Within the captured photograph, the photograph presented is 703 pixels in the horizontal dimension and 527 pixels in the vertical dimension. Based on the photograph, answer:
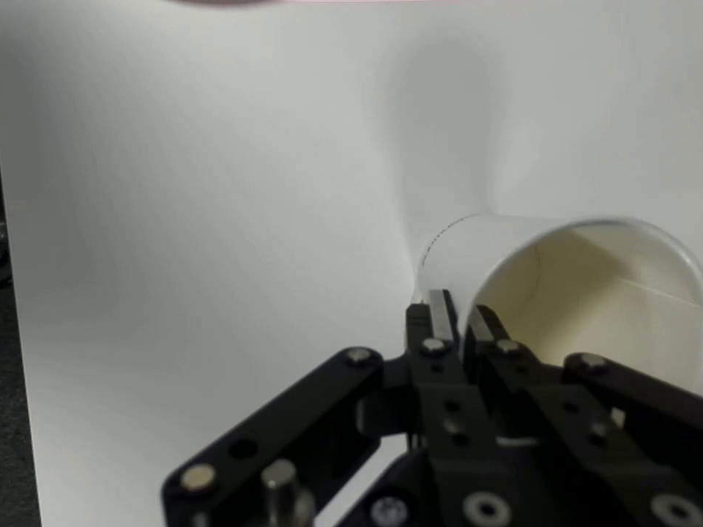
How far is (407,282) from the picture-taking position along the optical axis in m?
0.366

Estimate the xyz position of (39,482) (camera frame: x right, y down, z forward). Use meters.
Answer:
(-0.258, 0.182, 0.413)

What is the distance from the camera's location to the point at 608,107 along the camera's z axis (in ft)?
1.102

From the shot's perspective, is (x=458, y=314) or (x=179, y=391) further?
(x=179, y=391)

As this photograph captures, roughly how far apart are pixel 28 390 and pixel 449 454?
1.370 ft

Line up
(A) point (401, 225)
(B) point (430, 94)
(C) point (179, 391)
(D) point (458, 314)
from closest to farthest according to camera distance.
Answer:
(D) point (458, 314) → (B) point (430, 94) → (A) point (401, 225) → (C) point (179, 391)

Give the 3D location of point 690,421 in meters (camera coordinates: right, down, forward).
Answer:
(0.067, 0.031, 0.100)

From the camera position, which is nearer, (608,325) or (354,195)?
(608,325)

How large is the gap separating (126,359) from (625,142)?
393 mm

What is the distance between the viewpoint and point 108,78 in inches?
13.25

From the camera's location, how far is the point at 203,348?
38.1 cm

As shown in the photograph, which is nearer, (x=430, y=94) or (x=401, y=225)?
(x=430, y=94)

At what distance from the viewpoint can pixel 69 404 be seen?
0.395 m

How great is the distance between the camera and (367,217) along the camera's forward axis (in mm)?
356

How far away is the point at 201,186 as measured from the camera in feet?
1.156

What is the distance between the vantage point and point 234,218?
1.172 feet

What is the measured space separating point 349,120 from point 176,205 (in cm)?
13.7

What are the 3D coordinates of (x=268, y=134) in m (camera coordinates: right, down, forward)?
(-0.057, -0.089, 0.343)

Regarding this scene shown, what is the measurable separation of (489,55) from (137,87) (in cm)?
23.6

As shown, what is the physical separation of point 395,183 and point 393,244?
44 mm

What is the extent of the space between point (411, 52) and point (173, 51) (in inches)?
6.18

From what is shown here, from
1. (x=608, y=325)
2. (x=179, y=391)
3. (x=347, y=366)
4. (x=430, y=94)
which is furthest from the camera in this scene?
(x=179, y=391)

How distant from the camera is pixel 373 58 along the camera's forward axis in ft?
1.084
